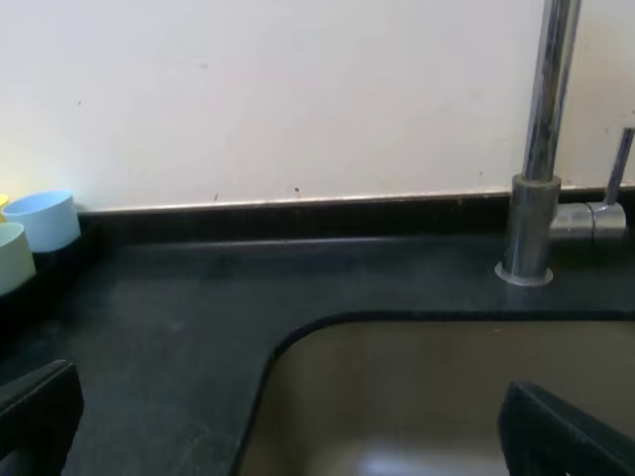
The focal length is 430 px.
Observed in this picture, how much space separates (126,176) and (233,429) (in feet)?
1.16

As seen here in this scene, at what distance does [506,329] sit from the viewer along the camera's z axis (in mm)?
354

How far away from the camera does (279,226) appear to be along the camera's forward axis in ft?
1.65

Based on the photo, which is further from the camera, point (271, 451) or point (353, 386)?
point (353, 386)

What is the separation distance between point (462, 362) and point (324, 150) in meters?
0.26

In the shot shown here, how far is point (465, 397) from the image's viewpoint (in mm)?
340

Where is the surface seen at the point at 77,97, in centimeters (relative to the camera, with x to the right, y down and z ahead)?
(-27.1, -15.9, 47.2)

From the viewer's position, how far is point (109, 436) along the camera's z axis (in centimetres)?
28.0

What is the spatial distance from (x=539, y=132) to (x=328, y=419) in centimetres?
27.3

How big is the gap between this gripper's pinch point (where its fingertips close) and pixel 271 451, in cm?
22.3

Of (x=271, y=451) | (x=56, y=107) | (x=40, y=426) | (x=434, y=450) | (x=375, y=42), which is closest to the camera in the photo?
(x=40, y=426)

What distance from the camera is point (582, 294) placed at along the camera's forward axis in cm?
37.4

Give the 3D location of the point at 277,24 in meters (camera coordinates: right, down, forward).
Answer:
(-0.040, -0.209, 0.422)

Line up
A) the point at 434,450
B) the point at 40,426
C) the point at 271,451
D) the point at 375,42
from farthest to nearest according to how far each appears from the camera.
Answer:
1. the point at 375,42
2. the point at 434,450
3. the point at 271,451
4. the point at 40,426

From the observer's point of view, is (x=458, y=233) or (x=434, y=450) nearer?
(x=434, y=450)

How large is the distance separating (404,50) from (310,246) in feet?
0.73

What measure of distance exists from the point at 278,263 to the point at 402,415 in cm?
20.3

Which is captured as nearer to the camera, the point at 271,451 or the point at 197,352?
the point at 271,451

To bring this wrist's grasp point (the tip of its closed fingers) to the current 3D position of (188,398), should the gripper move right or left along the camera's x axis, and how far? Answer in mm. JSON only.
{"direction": "left", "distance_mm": 87}

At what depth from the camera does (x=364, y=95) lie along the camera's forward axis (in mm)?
445

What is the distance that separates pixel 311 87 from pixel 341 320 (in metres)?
0.24

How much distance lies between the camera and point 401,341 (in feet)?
1.15

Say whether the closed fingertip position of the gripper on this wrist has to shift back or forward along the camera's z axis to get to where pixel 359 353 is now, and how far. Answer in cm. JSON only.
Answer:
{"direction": "forward", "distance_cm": 24.8}

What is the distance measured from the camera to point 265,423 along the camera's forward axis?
288 mm

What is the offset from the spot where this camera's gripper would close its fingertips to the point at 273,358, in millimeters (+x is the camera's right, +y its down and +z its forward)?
(-29, 58, 236)

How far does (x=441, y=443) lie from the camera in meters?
0.33

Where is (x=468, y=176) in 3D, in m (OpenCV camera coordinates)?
(0.161, -0.066, 0.473)
